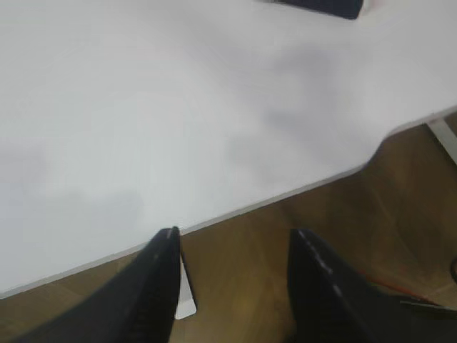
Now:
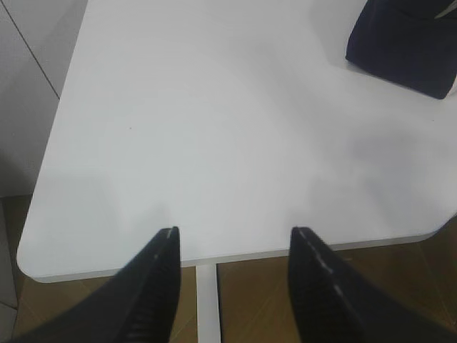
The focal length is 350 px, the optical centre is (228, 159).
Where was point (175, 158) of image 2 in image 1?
[95, 139]
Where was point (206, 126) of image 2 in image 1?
[123, 94]
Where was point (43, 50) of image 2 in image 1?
out of view
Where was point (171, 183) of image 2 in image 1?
[97, 168]
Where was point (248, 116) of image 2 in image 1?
[170, 75]
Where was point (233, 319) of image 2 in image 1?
[199, 267]
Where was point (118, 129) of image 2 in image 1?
[19, 116]
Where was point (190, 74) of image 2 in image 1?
[93, 34]
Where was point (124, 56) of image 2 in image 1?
[7, 23]
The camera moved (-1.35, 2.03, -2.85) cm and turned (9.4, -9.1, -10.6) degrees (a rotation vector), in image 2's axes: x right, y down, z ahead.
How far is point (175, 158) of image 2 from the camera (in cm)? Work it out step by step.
In image 1: (95, 139)
Lens distortion: small
Corrected for the turn = (95, 139) rotated by (-9.4, 9.1, 10.6) degrees = (156, 178)
Parallax in y = 178 − 158 = 20 px
Pixels from centre = 178 − 159 = 19 px
Depth = (focal length × move down − pixels from centre × move ahead) / parallax = (350 × 2.03 − 19 × (-2.85)) / 20 = (710.5 − (-54.15)) / 20 = 764.65 / 20 = 38.2 cm
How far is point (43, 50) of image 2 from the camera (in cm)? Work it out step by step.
In image 1: out of view, so can't triangulate
Depth by eye ≈ 73.8 cm
